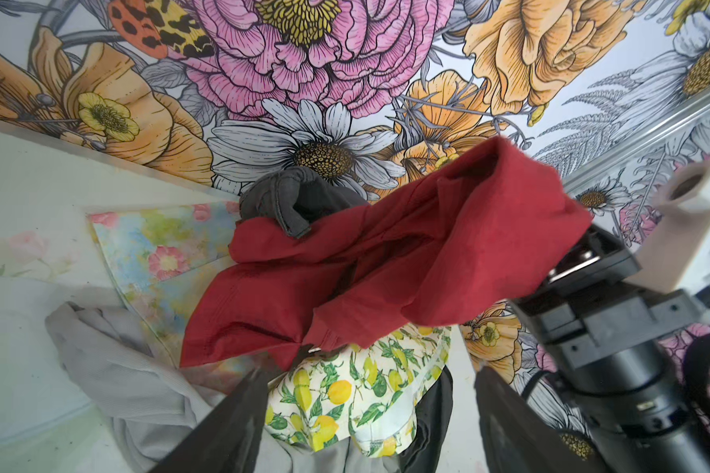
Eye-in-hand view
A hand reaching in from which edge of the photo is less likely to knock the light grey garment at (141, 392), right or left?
Right.
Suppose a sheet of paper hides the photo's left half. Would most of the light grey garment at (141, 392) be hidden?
Yes.
